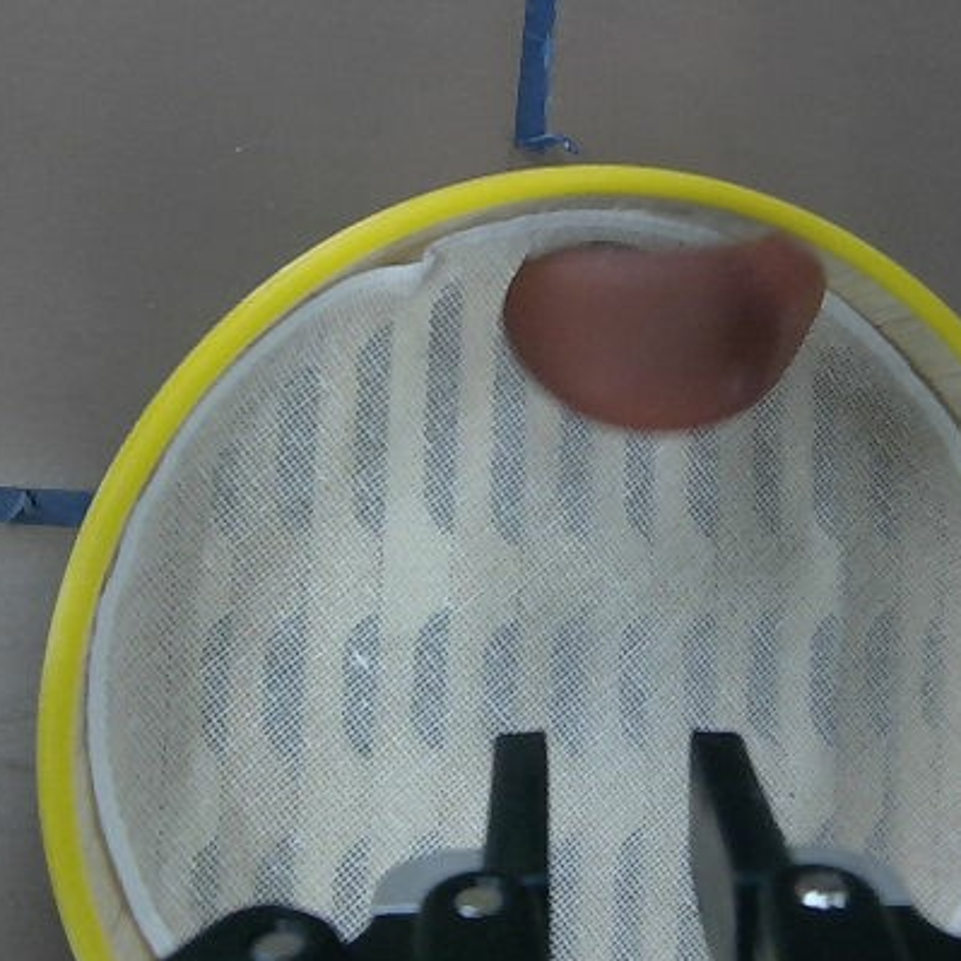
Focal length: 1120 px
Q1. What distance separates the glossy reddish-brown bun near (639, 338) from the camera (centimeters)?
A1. Roughly 27.1 centimeters.

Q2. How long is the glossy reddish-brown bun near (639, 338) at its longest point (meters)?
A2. I make the glossy reddish-brown bun near (639, 338) about 0.074 meters.

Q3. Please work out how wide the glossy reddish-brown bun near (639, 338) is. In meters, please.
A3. 0.043 meters or so.

